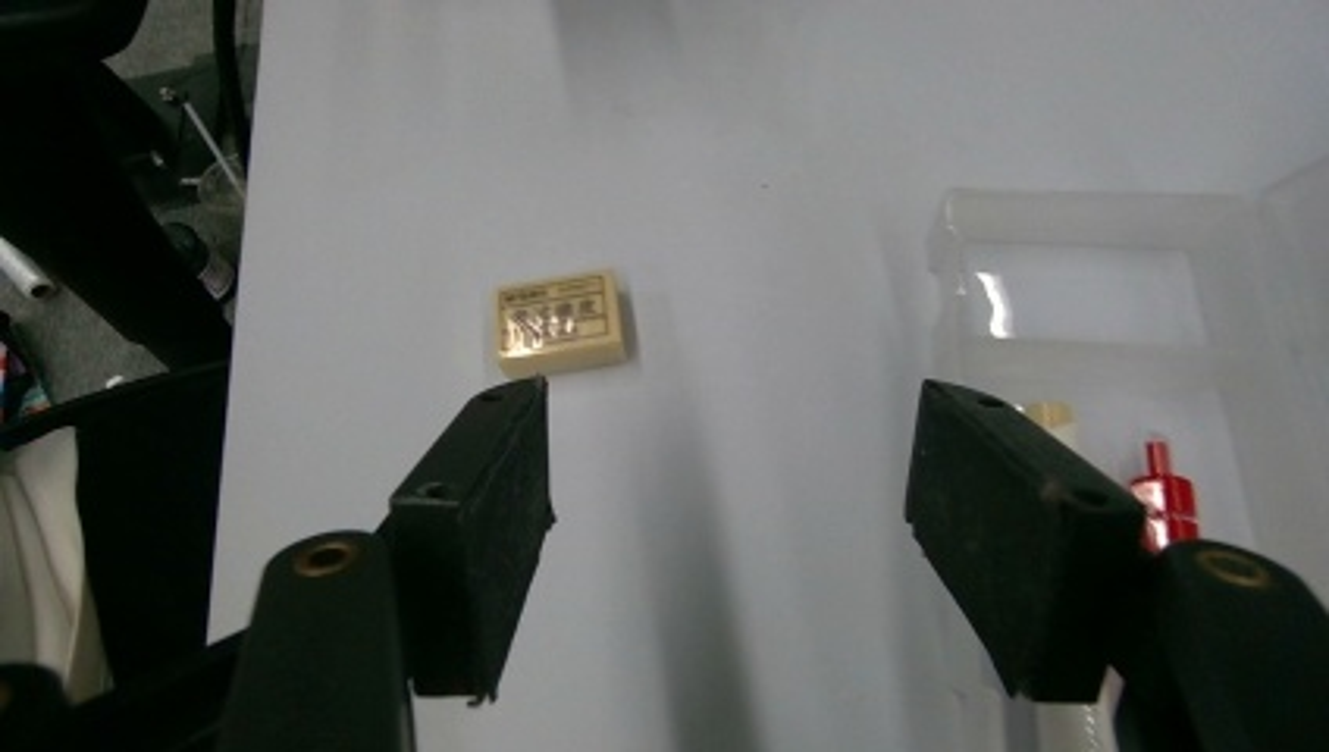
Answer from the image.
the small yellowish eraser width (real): 1.3 inches
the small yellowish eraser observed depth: 6.9 inches
